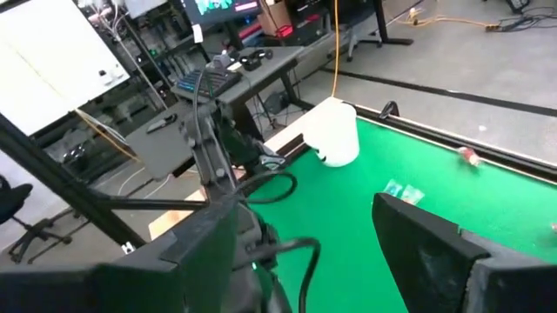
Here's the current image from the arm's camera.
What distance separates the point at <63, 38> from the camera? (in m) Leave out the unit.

2.57

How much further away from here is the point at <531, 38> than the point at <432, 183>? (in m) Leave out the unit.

1.83

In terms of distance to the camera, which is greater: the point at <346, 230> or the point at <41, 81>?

point at <41, 81>

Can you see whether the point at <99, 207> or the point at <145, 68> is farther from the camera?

point at <145, 68>

